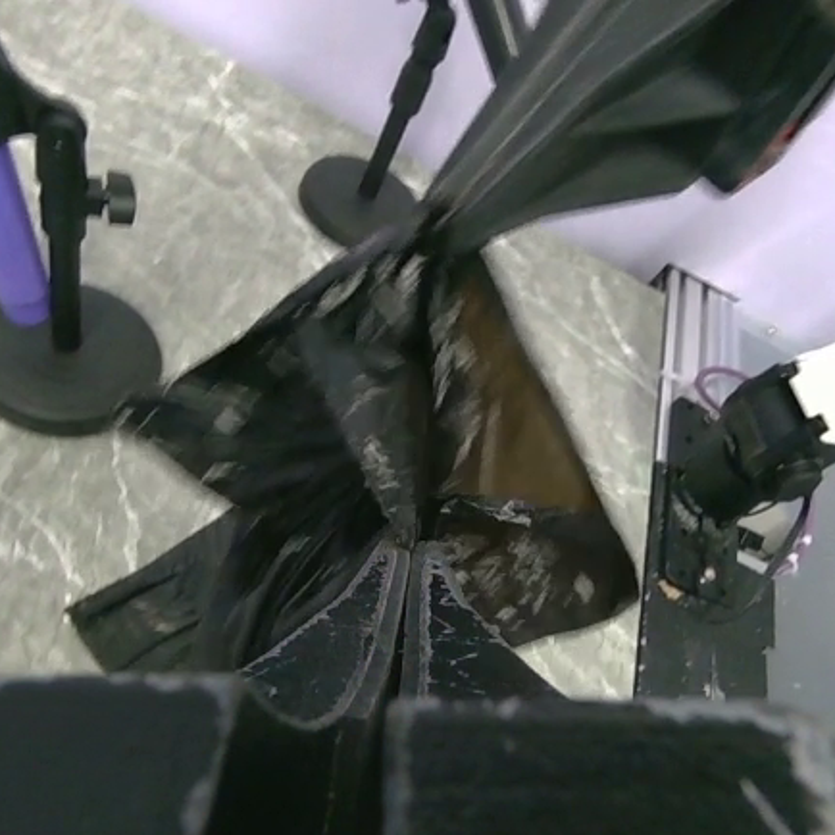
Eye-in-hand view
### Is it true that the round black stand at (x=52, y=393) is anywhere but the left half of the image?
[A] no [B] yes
A

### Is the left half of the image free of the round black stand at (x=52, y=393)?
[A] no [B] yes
A

